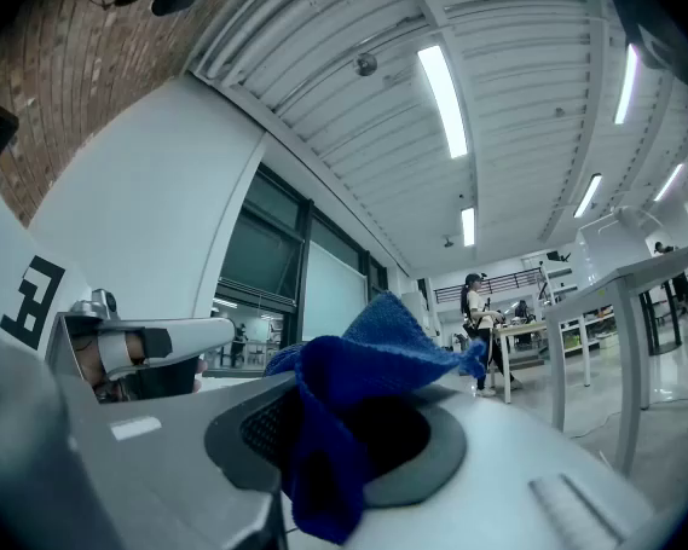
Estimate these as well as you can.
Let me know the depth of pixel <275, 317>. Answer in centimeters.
~164.8 centimeters
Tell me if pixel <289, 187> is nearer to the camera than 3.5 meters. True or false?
true
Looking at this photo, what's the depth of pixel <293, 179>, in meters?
~2.068 meters
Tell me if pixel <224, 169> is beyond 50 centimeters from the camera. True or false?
true
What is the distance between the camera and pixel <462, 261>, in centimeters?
~428.8 centimeters
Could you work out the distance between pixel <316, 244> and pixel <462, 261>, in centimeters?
~391.2 centimeters
